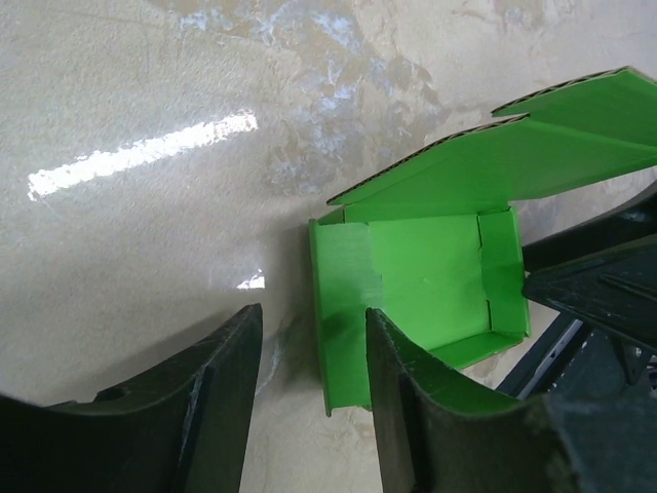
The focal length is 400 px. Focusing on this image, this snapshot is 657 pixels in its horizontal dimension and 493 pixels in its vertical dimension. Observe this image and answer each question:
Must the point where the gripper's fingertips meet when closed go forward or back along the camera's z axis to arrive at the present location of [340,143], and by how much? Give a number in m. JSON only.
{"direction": "forward", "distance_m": 0.046}

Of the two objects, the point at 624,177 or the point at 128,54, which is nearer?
the point at 128,54

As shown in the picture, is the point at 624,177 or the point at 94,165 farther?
the point at 624,177

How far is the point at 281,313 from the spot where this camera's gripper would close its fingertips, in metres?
0.03

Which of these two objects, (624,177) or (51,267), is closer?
(51,267)

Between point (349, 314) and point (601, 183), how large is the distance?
32.8 cm

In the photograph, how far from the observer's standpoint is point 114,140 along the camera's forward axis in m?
0.14

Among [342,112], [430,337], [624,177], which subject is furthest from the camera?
[624,177]

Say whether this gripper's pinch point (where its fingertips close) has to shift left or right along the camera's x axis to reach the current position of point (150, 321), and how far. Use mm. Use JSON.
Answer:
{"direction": "left", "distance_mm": 59}

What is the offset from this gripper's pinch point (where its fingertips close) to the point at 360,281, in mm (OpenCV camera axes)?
(19, -11, 16)

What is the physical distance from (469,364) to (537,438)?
0.651 feet

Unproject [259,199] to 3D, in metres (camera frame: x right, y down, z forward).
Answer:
(-0.032, -0.021, 0.169)

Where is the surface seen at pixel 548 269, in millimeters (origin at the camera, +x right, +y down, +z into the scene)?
(111, 10, 207)

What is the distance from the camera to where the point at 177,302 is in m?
0.15

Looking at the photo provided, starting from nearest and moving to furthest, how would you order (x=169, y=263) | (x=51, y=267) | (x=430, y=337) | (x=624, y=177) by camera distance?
(x=51, y=267) → (x=169, y=263) → (x=430, y=337) → (x=624, y=177)

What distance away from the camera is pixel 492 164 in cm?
13.4

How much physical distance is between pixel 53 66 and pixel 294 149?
0.09 metres

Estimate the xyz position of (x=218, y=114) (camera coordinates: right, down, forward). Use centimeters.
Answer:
(-4.7, -5.4, 15.9)

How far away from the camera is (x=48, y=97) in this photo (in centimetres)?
12.7

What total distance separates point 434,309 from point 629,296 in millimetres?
94

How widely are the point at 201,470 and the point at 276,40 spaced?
0.17 m

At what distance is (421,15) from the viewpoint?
22.6cm

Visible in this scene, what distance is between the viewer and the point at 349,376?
0.16m

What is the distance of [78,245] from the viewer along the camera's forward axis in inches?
5.18

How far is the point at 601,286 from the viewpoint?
0.646 ft

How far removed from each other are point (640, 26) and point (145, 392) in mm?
563

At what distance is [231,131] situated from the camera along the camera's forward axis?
162 mm
